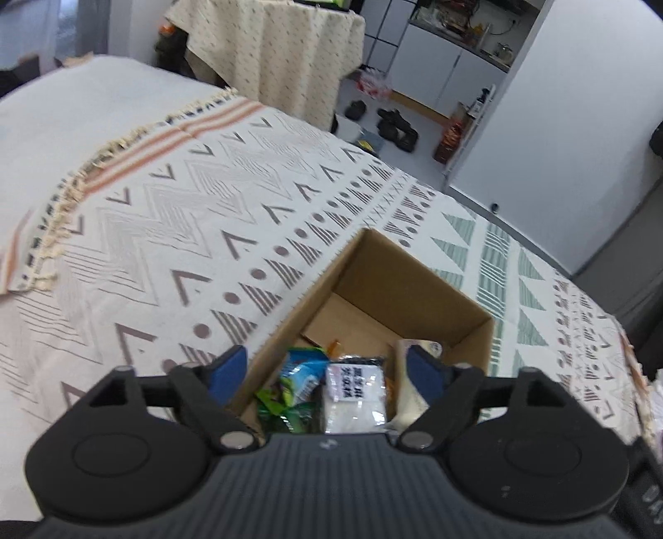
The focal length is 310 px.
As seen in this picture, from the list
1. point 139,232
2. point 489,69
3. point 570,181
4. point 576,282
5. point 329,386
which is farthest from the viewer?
point 489,69

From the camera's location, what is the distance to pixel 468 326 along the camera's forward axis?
271 mm

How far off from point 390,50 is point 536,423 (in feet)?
10.669

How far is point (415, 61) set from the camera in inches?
78.12

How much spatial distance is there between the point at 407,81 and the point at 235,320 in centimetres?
261.5

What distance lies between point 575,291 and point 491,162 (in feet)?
3.240

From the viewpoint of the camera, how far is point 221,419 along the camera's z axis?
0.066m

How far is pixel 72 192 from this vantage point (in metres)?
0.305

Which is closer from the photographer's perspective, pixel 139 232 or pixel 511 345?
pixel 139 232

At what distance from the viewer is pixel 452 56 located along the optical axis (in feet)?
5.955

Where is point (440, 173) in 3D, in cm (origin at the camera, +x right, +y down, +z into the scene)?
(65.0, -58.4, 161.5)

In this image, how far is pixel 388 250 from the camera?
272 mm

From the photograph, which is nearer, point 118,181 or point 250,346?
point 250,346

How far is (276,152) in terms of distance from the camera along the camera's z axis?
0.499 m

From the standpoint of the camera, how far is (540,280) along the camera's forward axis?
48.5cm

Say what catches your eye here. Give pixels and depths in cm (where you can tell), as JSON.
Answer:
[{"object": "patterned cloth", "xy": [174, 232], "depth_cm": 33.0}, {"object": "white label", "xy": [354, 394], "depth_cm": 22.2}, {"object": "open cardboard box", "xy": [414, 286], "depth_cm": 27.9}, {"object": "pale wrapped snack", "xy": [408, 390]}]

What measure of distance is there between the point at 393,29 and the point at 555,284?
9.598 feet

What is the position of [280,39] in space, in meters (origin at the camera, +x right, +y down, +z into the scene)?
(-0.114, -0.579, 0.586)
